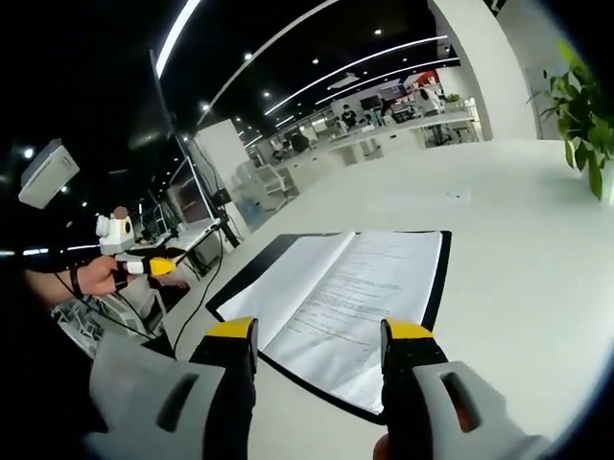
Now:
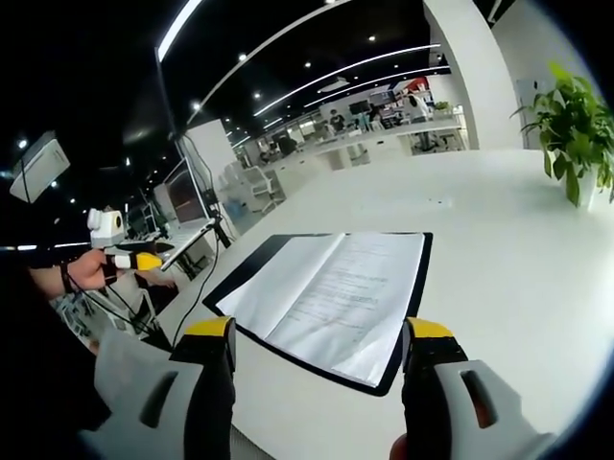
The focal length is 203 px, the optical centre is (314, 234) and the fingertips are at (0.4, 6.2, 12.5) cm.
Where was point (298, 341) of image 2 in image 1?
[298, 356]
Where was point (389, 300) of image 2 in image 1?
[401, 310]
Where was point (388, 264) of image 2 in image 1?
[401, 267]
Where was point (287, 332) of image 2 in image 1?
[285, 344]
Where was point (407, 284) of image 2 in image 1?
[423, 290]
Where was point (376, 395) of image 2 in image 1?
[379, 423]
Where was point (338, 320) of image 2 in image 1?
[341, 334]
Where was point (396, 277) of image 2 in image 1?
[411, 283]
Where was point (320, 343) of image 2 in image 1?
[321, 360]
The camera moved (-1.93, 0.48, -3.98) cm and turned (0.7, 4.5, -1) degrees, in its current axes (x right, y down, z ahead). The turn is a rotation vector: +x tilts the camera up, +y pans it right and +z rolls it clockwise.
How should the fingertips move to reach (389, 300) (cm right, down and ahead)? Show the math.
Match in image 1: (401, 310)
Lens distortion: too large to triangulate
Depth ≈ 26.9 cm
Right of the camera ≈ 10.7 cm
Down from the camera ≈ 9.6 cm
From the fingertips = (right, down, depth) - fingertips = (10.7, 9.6, 26.9) - (0.4, 6.2, 12.5) = (10.3, 3.4, 14.4) cm
Would the fingertips close on that exact spot? no
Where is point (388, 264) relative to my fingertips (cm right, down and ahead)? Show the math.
Match in image 1: (401, 267)
Lens distortion: small
Corrected for the turn = (401, 267) rotated by (-0.7, -4.5, 1) degrees = (382, 270)
Shift in x = 382 - 388 = -6 px, too small to triangulate
Depth ≈ 33.8 cm
Right of the camera ≈ 12.9 cm
Down from the camera ≈ 5.2 cm
From the fingertips = (right, down, depth) - fingertips = (12.9, 5.2, 33.8) - (0.4, 6.2, 12.5) = (12.5, -1.0, 21.3) cm
Would the fingertips close on that exact spot? no
